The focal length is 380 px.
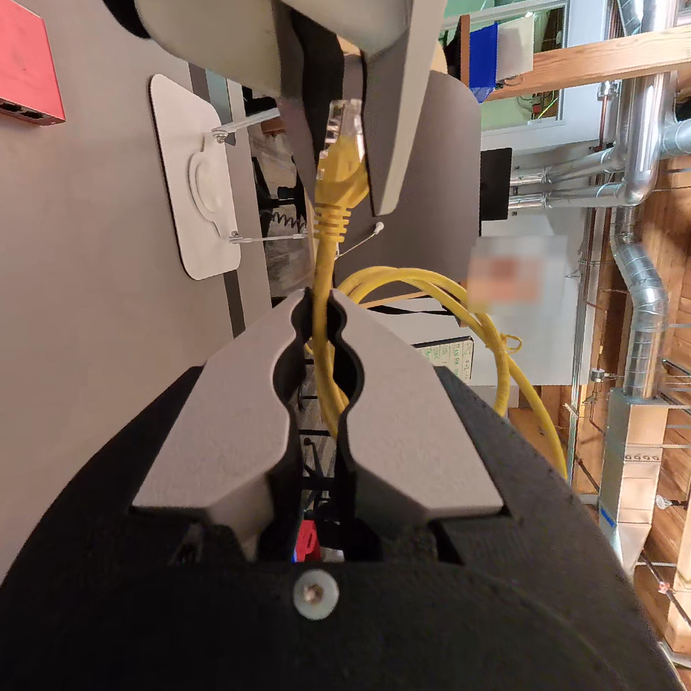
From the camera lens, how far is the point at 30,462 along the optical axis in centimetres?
24.9

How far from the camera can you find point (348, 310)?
0.12 m

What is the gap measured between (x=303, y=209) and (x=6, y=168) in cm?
179.7

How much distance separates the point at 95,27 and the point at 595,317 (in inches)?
201.95

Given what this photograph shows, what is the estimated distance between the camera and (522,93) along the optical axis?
2415 millimetres

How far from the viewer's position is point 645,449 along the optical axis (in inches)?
129.39

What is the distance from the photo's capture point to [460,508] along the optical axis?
2.62 inches

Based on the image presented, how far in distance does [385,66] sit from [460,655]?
4.49 inches

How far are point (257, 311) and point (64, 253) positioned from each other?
39.3 centimetres

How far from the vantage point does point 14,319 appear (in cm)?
23.9

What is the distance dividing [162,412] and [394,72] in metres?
0.10

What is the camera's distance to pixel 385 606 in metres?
0.05

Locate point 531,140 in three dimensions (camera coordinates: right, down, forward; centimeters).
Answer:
(169.9, -191.8, 358.7)

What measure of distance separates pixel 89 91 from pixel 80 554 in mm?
394

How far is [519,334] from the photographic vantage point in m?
4.73

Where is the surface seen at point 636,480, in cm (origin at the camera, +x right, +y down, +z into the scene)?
(237.6, 109.6, 338.8)

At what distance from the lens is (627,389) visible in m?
3.29

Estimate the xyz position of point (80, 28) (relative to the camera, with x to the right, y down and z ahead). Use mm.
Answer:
(-222, -266, 293)
